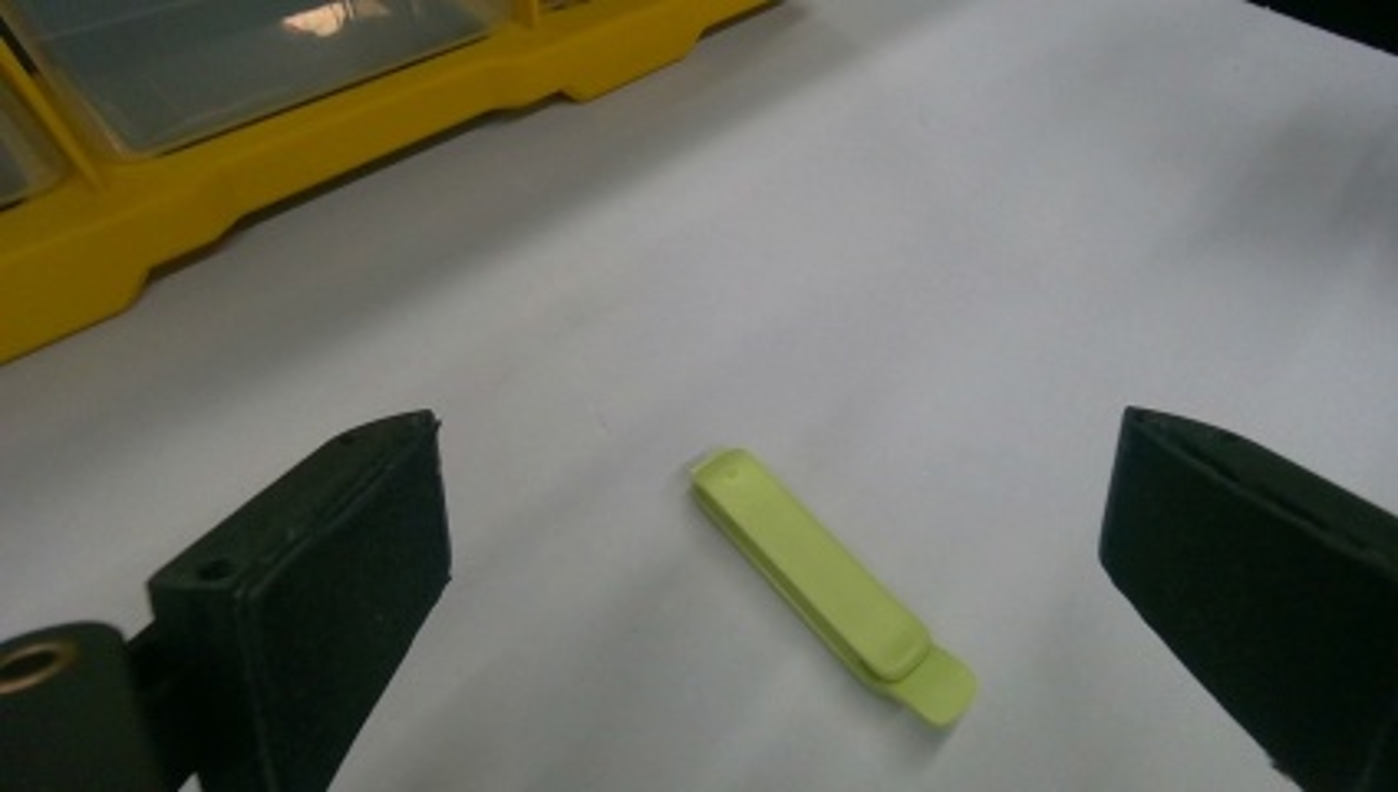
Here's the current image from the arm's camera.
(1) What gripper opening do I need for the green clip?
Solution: The green clip measures 15 millimeters across.
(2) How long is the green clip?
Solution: End to end, the green clip spans about 67 millimeters.
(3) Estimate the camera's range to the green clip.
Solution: The green clip sits 135 millimeters from the camera.
